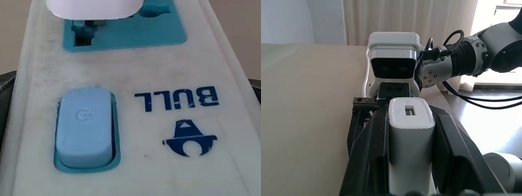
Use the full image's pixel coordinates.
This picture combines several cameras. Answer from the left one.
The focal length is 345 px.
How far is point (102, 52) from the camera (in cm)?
8.9
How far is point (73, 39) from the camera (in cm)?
9.3
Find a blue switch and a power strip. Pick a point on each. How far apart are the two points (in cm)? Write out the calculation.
Blue switch: at (84, 127), depth ≈ 6.8 cm
Power strip: at (172, 105), depth ≈ 7.5 cm
Gap across the image ≈ 1.9 cm
Depth gap = 7.5 - 6.8 = 0.7 cm
Straight-line distance = sqrt(gap across the image^2 + depth gap^2) = sqrt(1.9^2 + 0.7^2) = 2.0 cm
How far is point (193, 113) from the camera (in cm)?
7.2
